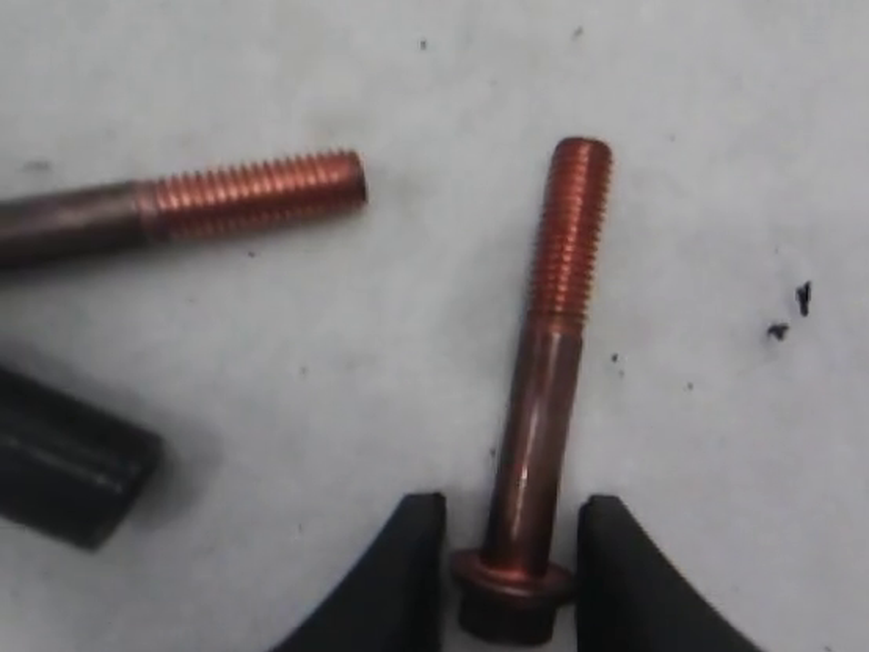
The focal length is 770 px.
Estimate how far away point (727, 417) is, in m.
0.120
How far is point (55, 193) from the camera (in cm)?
9.2
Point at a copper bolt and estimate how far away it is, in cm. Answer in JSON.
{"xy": [534, 425], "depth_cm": 10.6}
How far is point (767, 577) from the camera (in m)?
0.126
